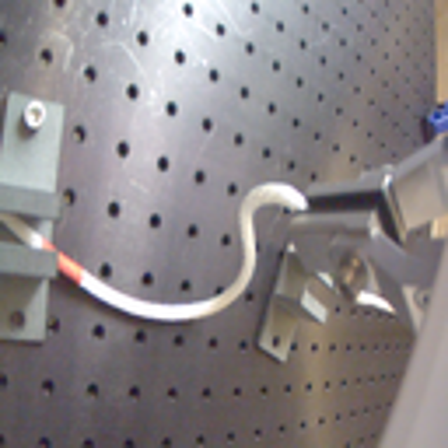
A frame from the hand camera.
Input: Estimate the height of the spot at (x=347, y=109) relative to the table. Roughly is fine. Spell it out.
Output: zero centimetres
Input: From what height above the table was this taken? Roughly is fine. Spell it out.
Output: nineteen centimetres
